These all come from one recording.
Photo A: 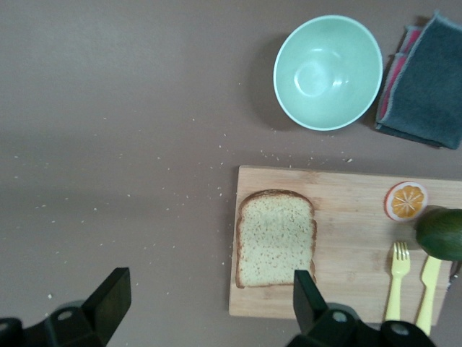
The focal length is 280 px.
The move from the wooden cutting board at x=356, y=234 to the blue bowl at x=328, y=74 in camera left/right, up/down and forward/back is 2 in left, 8 in up and 2 in back.
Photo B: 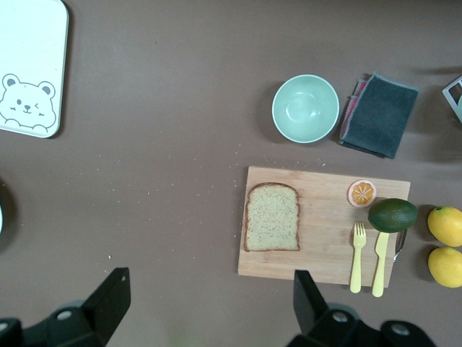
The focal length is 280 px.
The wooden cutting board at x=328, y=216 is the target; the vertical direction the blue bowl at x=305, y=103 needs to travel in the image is down.
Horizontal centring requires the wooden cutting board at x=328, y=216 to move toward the left.
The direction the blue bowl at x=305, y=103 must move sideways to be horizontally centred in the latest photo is left.
